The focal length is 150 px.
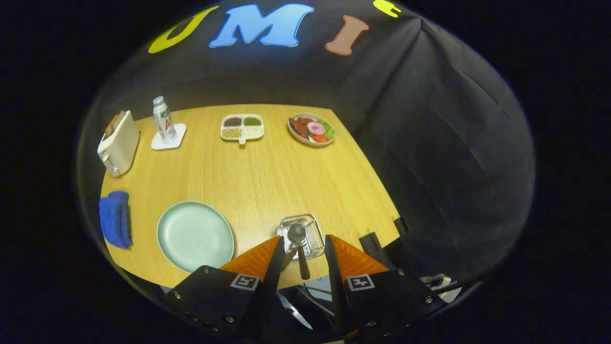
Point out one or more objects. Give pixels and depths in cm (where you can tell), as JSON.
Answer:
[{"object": "pale green plate", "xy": [194, 235], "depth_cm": 24.7}, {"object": "cream toaster", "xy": [119, 143]}, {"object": "wire cutlery holder", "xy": [312, 237]}, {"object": "divided white dish", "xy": [242, 127], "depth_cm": 51.9}, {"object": "folded blue cloth", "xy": [115, 218]}, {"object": "white coaster", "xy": [178, 133]}]

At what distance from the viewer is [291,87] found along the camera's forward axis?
2.084 feet

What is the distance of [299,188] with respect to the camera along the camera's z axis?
1.487 ft

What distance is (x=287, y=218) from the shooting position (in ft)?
1.192

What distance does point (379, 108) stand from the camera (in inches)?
28.12

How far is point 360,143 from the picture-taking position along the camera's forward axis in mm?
898

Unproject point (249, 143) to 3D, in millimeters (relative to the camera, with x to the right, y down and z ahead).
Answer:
(-211, -125, 503)

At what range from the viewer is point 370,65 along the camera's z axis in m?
0.534

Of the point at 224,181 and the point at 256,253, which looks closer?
the point at 256,253

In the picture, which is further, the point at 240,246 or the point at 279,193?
the point at 279,193

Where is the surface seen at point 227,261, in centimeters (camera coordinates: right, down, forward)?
(-17.2, 20.8, 23.5)

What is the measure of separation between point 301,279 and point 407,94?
0.929 m

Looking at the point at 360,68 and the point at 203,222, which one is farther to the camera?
the point at 360,68

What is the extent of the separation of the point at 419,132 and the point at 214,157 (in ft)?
2.789

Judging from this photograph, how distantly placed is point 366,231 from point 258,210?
1.074 ft

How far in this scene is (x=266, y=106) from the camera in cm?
70.1

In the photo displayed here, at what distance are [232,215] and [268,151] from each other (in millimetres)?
277

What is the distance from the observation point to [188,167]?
350 mm
